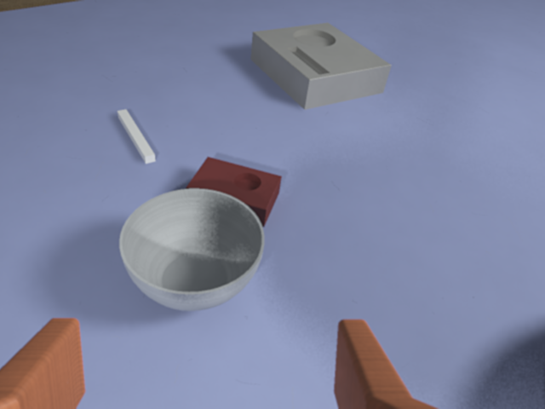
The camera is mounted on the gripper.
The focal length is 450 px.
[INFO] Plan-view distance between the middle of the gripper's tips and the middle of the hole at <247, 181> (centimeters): 20.1
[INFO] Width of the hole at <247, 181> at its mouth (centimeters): 2.0
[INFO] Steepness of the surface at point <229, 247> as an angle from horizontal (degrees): 52
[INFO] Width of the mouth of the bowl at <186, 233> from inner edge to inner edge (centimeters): 7.8
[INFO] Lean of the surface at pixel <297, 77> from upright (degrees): 0
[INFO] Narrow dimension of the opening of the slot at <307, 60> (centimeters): 1.3
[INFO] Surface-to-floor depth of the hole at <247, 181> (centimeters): 0.6
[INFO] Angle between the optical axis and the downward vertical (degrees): 48
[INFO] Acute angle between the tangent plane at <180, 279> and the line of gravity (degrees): 90
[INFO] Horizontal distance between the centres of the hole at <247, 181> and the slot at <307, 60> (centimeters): 19.3
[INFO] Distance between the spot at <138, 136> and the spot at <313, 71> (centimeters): 18.5
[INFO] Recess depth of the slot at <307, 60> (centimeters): 0.6
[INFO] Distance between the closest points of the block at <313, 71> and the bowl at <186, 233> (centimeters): 19.7
